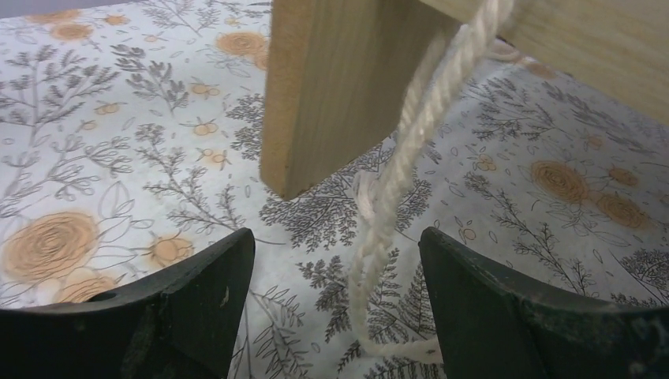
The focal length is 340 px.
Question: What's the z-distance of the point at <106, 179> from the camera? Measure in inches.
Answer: 7.5 in

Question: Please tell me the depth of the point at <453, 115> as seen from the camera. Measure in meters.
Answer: 0.270 m

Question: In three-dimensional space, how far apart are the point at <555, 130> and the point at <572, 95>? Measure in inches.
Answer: 2.8 in

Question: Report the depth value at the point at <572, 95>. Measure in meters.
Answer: 0.313 m

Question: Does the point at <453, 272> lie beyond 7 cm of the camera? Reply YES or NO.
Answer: YES

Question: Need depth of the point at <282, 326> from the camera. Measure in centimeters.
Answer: 15.2 cm

